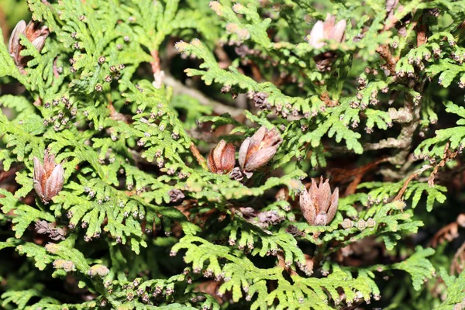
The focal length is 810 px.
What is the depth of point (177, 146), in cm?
17.8
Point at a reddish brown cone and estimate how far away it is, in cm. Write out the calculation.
Location: (47, 177)
Opposite edges: (47, 151), (47, 202)
Apparent size = 202 - 151 = 51 px
Actual size ≈ 1.1 cm
Depth = focal length × actual size / apparent size = 810 × 1.1 / 51 = 17.5 cm
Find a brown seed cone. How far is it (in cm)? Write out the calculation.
Location: (258, 149)
Opposite edges: (242, 169), (276, 129)
Apparent size = √((276 - 242)² + (169 - 129)²) = 52 px
Actual size ≈ 1.1 cm
Depth = focal length × actual size / apparent size = 810 × 1.1 / 52 = 17.1 cm
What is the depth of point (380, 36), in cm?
15.7
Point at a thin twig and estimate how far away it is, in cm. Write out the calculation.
Location: (409, 180)
Opposite edges: (392, 200), (426, 164)
Apparent size = √((426 - 392)² + (200 - 164)²) = 50 px
Actual size ≈ 1.1 cm
Depth = focal length × actual size / apparent size = 810 × 1.1 / 50 = 17.8 cm
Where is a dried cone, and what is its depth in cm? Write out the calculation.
Location: (326, 34)
Opposite edges: (319, 70), (332, 15)
Apparent size = √((332 - 319)² + (70 - 15)²) = 57 px
Actual size ≈ 1.1 cm
Depth = focal length × actual size / apparent size = 810 × 1.1 / 57 = 15.6 cm
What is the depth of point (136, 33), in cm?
20.5
